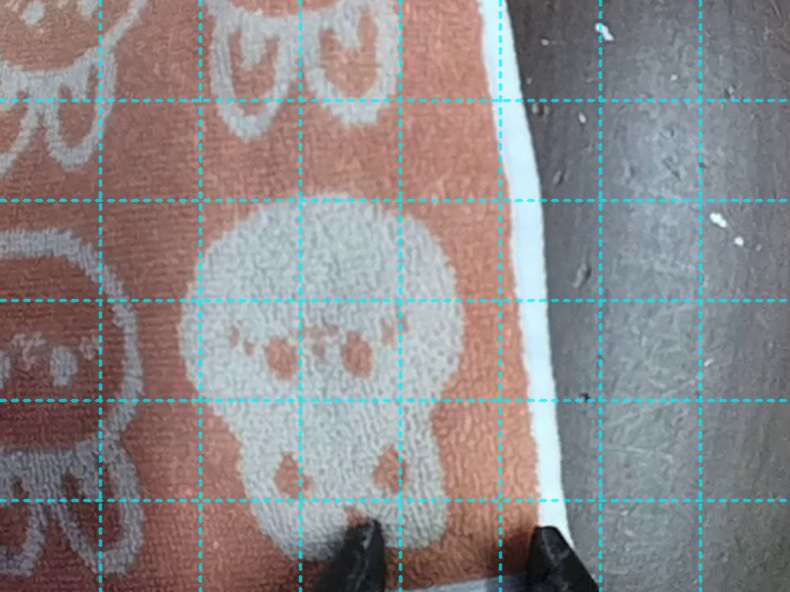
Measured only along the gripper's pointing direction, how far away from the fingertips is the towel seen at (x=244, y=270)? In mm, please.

Approximately 16 millimeters.

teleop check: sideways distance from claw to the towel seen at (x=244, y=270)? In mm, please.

Left 36 millimeters.

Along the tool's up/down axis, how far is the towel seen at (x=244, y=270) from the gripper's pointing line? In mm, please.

Up 50 millimeters.

